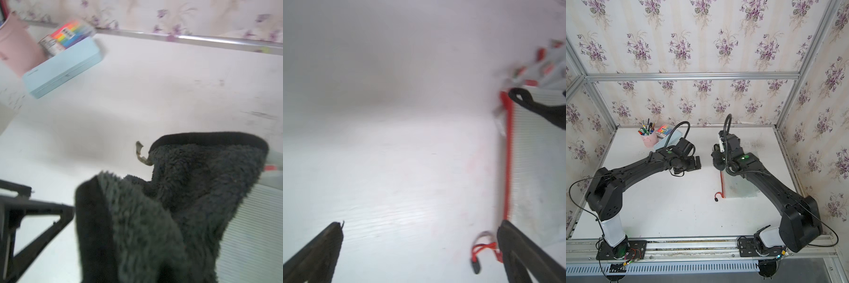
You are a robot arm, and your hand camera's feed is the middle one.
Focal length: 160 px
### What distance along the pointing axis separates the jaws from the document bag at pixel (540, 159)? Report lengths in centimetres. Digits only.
15.8

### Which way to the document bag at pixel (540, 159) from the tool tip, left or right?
right

